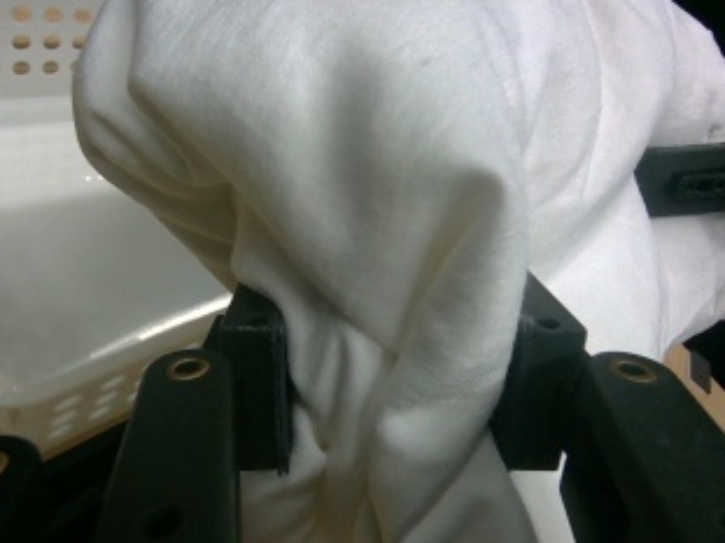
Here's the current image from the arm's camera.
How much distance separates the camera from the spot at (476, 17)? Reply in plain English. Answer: The distance between the lens and the spot at (476, 17) is 78 mm.
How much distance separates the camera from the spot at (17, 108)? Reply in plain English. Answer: The distance between the lens and the spot at (17, 108) is 267 mm.
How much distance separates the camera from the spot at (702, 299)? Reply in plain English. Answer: The distance between the lens and the spot at (702, 299) is 195 mm.
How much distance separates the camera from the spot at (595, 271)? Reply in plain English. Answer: The distance between the lens and the spot at (595, 271) is 119 mm.
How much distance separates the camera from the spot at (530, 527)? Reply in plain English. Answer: The distance between the lens and the spot at (530, 527) is 72 mm.
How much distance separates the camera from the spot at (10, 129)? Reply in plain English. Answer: The distance between the lens and the spot at (10, 129) is 259 mm.
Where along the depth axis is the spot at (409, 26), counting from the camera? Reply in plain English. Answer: The spot at (409, 26) sits 70 mm from the camera.
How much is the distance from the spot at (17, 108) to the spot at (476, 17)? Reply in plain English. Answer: The actual distance between the spot at (17, 108) and the spot at (476, 17) is close to 286 mm.
